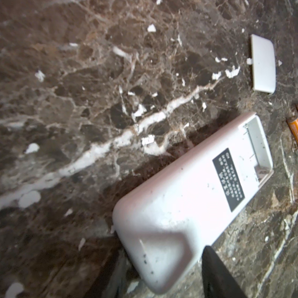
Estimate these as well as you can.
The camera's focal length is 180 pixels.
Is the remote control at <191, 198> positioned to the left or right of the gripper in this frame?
right
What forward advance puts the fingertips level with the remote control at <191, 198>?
0.017m
